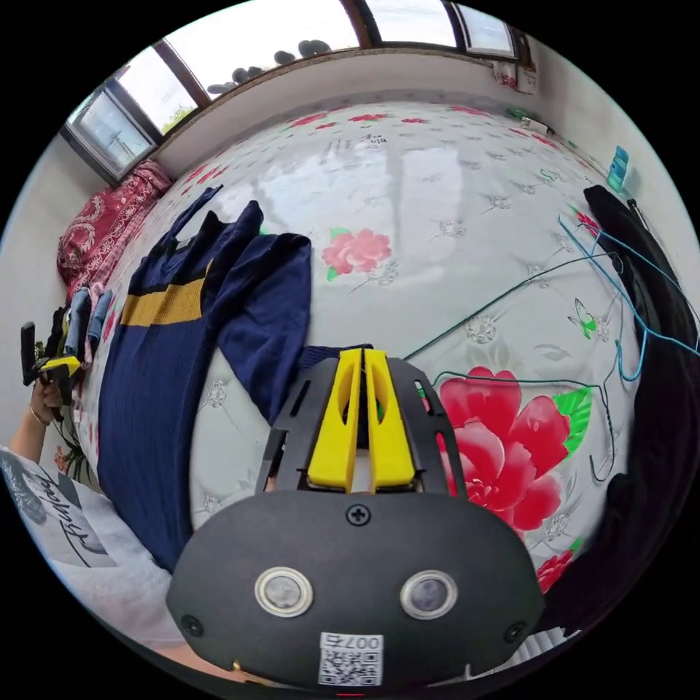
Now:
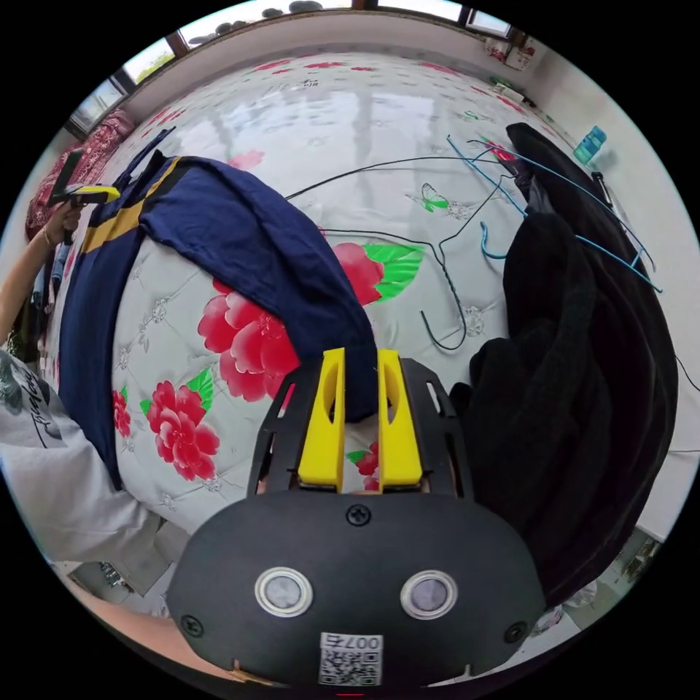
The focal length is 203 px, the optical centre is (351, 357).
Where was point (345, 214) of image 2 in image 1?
[532, 354]
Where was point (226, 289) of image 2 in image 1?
hidden
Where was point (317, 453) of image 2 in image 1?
moved
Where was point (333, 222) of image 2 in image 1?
[524, 366]
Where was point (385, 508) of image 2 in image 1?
on the gripper
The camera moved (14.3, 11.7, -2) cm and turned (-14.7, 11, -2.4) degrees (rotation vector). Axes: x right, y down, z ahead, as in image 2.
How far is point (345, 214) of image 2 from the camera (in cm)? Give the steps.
Same point in image 1: (532, 354)
Lens distortion: too large to triangulate
Estimated depth ≈ 18.8 cm
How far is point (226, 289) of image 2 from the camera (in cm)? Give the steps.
Same point in image 1: hidden, so can't triangulate
Estimated depth ≈ 18.6 cm
